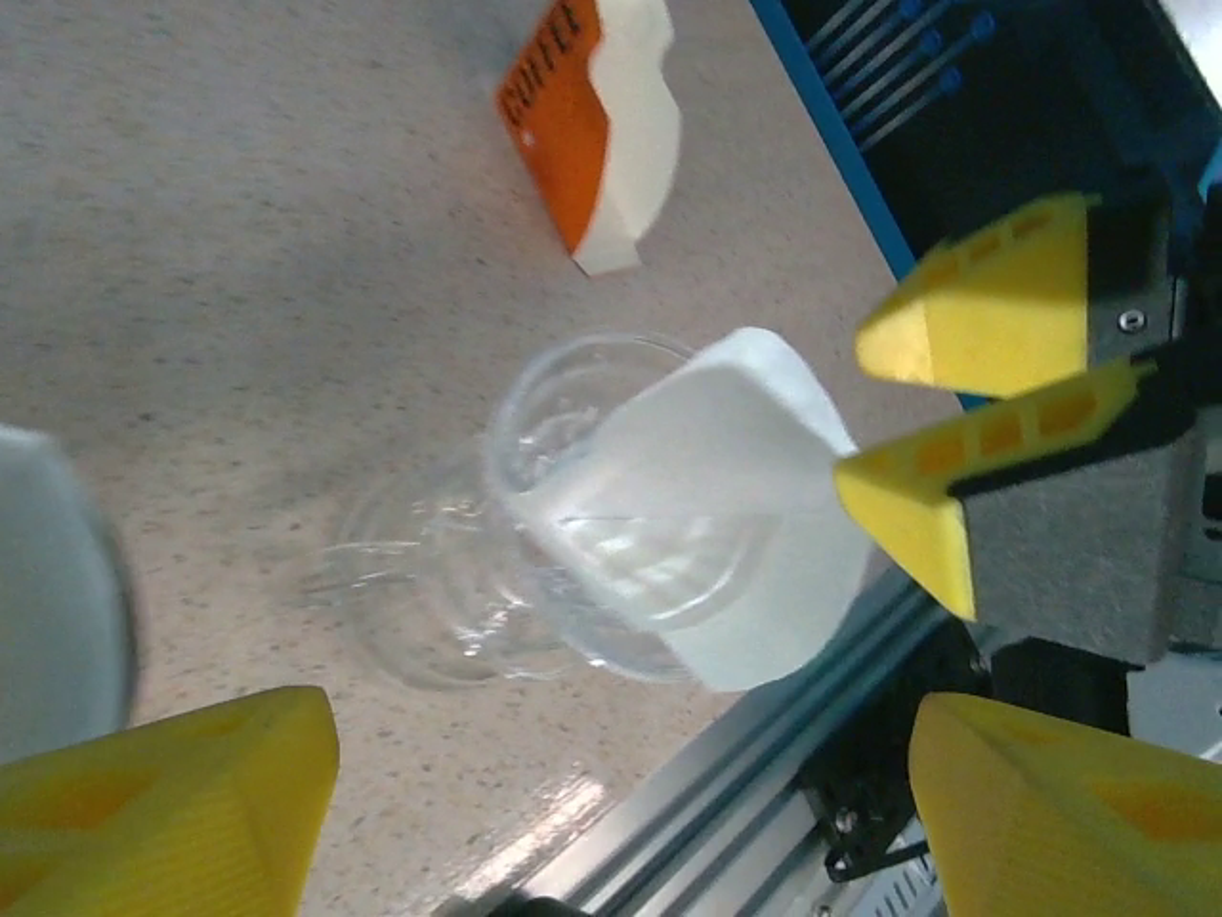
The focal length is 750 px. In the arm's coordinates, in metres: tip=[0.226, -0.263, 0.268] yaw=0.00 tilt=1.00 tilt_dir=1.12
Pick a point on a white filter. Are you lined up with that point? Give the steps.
White filter: pixel (697, 520)
Where the gripper would land if it went straight down: (265, 745)
Gap right in the picture ≈ 0.091 m
Gap up in the picture ≈ 0.068 m
Picture right, in the arm's axes = (cos(yaw), sin(yaw)) = (cos(0.00), sin(0.00)) = (1.000, 0.000)
Picture up, in the arm's axes = (-sin(yaw), cos(yaw)) = (0.000, 1.000)
Move = gap right * picture right + gap up * picture up = 0.091 * (1.000, 0.000) + 0.068 * (0.000, 1.000) = (0.091, 0.068) m
Goal = tip + move = (0.226, -0.263) + (0.091, 0.068) = (0.317, -0.195) m
Distance to move = sqrt(0.091^2 + 0.068^2) = 0.114 m
Lined up (within 0.02 m)? 0.114 >= 0.02, so no
